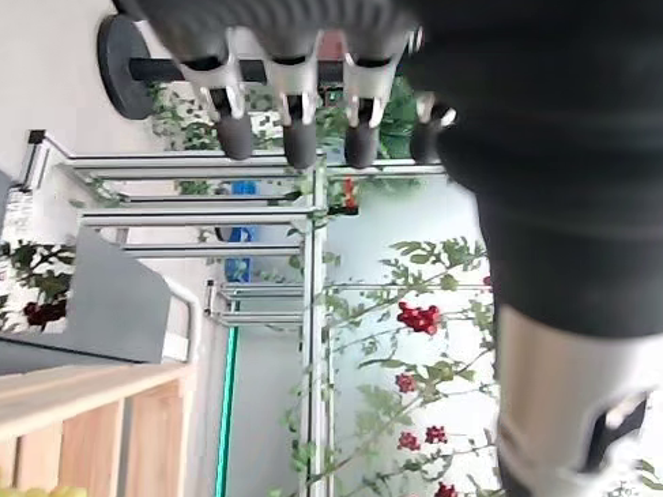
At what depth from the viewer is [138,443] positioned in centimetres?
39.5

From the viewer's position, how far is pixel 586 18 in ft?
0.158

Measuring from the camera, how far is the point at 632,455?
76mm

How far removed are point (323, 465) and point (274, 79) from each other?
777 mm

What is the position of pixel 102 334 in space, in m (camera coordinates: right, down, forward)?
(-0.261, 0.099, 0.490)

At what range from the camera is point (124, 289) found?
54.6 centimetres

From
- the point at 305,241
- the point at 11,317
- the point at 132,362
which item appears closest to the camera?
the point at 11,317

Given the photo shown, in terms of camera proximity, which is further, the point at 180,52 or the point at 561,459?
the point at 180,52

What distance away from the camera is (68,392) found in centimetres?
25.4

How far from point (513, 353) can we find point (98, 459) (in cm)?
42.9

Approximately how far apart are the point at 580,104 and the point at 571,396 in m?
0.048

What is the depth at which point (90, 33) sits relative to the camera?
3.881ft

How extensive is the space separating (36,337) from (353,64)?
1.292ft

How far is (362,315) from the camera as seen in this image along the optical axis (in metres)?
0.966

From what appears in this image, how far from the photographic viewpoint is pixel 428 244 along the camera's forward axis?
0.990 metres

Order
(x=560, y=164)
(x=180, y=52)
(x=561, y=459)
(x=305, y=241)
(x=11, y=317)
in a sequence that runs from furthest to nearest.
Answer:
(x=305, y=241), (x=11, y=317), (x=180, y=52), (x=561, y=459), (x=560, y=164)

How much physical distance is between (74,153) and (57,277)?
28.02 inches

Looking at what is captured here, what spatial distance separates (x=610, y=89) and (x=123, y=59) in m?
1.490

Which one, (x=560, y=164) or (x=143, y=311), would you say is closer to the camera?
(x=560, y=164)

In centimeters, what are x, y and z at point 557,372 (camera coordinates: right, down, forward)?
(3.9, 2.1, 7.0)

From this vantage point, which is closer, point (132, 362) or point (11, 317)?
point (11, 317)

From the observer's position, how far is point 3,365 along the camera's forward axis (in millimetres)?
353

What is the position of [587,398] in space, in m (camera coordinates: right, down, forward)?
(0.044, 0.026, 0.069)
